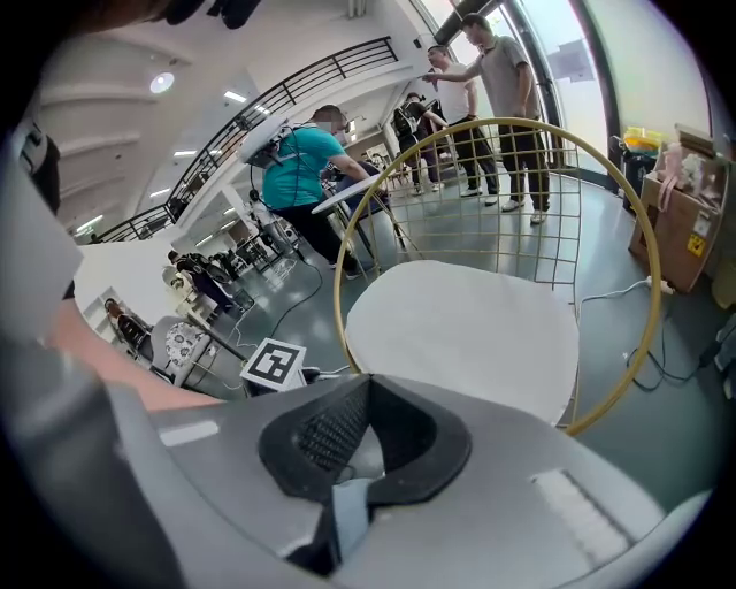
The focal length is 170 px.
[request] How far back from the point at <289, 384> is the point at <381, 314> along the optical axis in centimeters?
[reply] 18.0
[request] Depth estimate for the point at <316, 346>, please. Measure in centimeters.
[reply] 107.1
[request] Please compare the point at <457, 307> and the point at <501, 399> and say which is nearer to the camera.
[reply] point at <501, 399>
[request] How far into the scene is the point at <373, 350>, counting from the camera in centimeters?
[reply] 29.1
[request] Quick sanity check: the point at <508, 330> more than 10 centimeters out from the camera? Reply YES or NO.
[reply] YES
